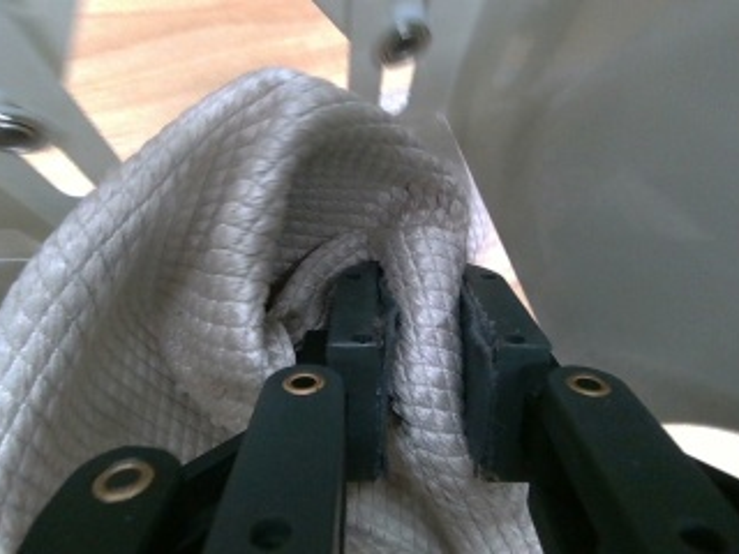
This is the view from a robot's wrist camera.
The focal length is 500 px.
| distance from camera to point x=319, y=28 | 0.139 m. |
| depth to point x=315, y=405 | 0.067 m. |
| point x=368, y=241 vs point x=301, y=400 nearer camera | Point x=301, y=400. |
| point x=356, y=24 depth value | 0.131 m. |
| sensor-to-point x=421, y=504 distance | 0.090 m. |
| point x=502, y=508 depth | 0.090 m. |
